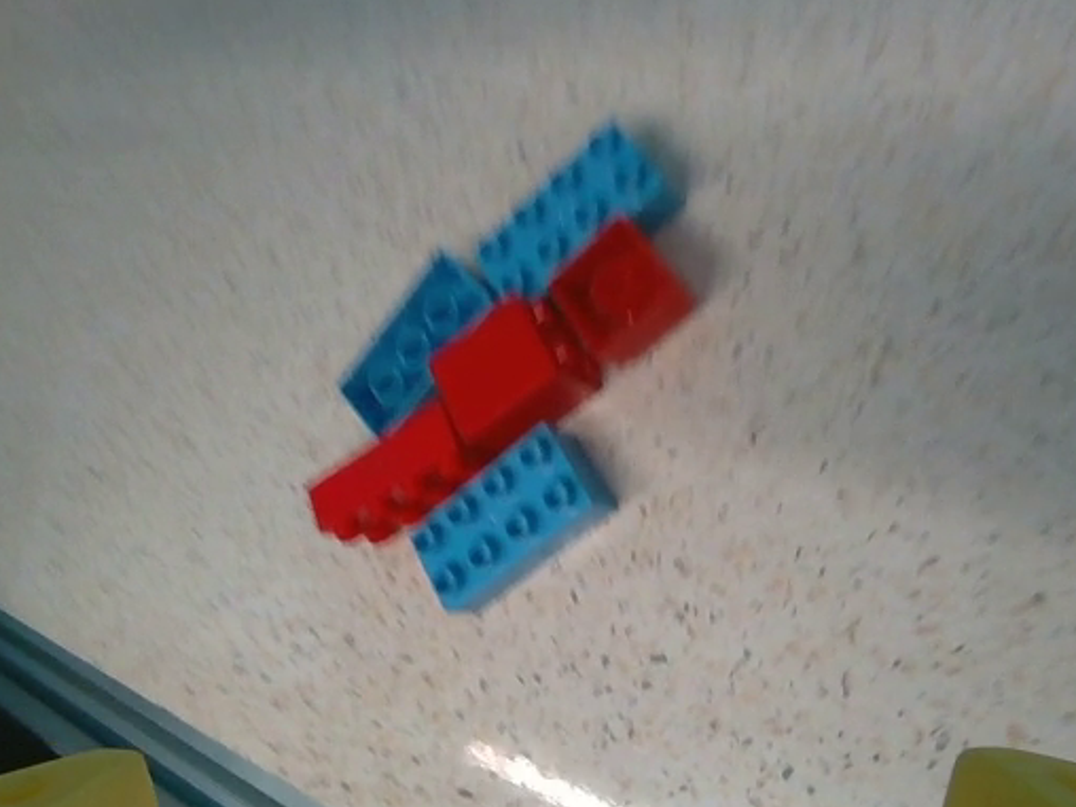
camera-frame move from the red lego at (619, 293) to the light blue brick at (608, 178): 0.2 centimeters to the left, 3.8 centimeters up and 1.0 centimeters forward
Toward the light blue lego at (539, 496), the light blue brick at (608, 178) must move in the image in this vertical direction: down.
